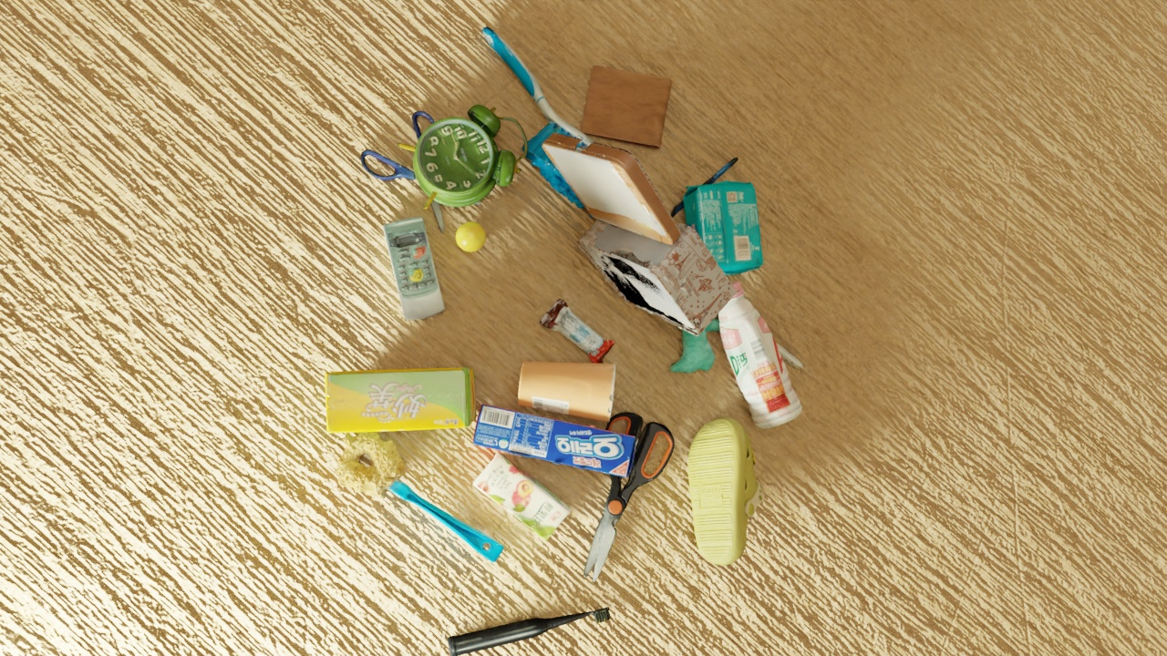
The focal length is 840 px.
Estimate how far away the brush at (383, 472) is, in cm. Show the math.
Edge pixels: (338, 461), (502, 546)
Actual span across the view ≈ 24.0 cm
Span in the image = √((502 − 338)² + (546 − 461)²) = 185 px
Depth = focal length × actual span / span in the image = 840 × 24.0 / 185 = 109.0 cm
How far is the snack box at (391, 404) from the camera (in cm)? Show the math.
Edge pixels: (325, 404), (474, 398)
Actual span across the view ≈ 18.0 cm
Span in the image = √((474 − 325)² + (404 − 398)²) = 149 px
Depth = focal length × actual span / span in the image = 840 × 18.0 / 149 = 101.5 cm
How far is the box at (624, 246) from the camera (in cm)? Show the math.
Edge pixels: (549, 137), (707, 327)
Actual span across the view ≈ 30.2 cm
Span in the image = √((707 − 549)² + (327 − 137)²) = 247 px
Depth = focal length × actual span / span in the image = 840 × 30.2 / 247 = 102.7 cm
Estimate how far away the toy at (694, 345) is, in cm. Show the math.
Edge pixels: (717, 318), (671, 371)
Actual span across the view ≈ 9.6 cm
Span in the image = √((717 − 671)² + (371 − 318)²) = 70 px
Depth = focal length × actual span / span in the image = 840 × 9.6 / 70 = 115.2 cm
